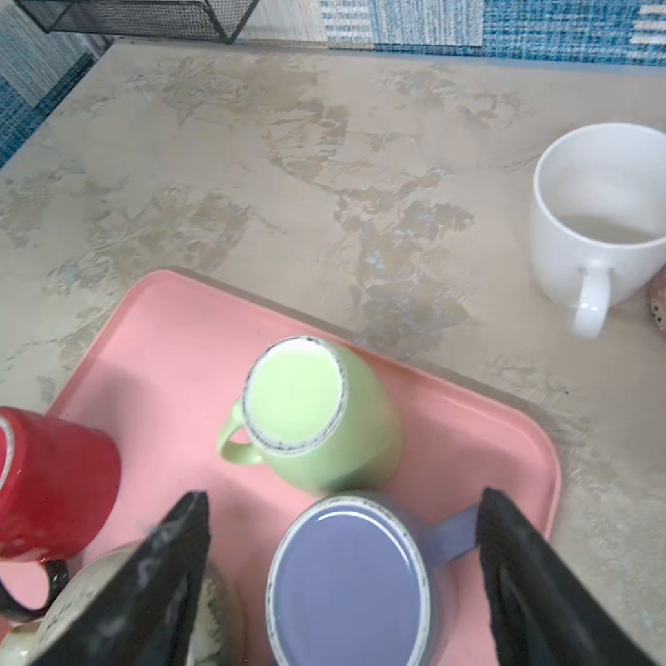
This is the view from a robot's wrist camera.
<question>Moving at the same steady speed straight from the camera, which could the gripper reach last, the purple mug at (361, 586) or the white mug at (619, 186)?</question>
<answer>the white mug</answer>
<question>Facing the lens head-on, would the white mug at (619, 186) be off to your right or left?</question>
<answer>left</answer>
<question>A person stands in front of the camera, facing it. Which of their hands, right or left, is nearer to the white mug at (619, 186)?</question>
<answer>left</answer>
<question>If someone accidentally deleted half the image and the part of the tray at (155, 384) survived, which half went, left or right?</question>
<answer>right</answer>
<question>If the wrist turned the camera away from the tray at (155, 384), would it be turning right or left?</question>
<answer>right</answer>
